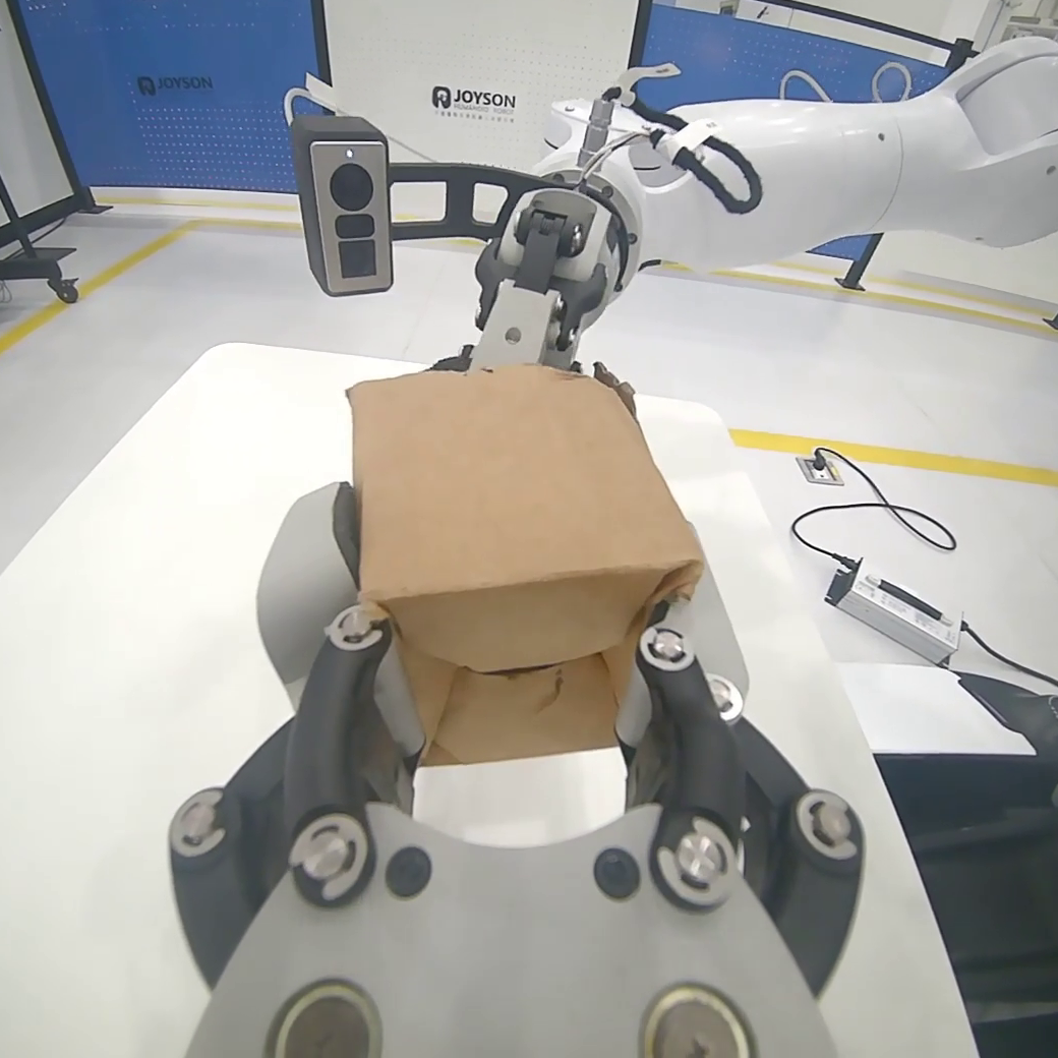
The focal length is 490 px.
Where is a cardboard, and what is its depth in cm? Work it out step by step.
Position in the image: (523, 530)
Opposite edges: (360, 573), (699, 548)
Size in pixels = √((699 - 360)² + (573 - 548)²) = 340 px
Actual size ≈ 6.8 cm
Distance = focal length · actual size / size in pixels = 490 · 6.8 / 340 = 9.8 cm
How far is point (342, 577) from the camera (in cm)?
9.7
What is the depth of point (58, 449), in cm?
127.1
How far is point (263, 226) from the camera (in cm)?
262.4
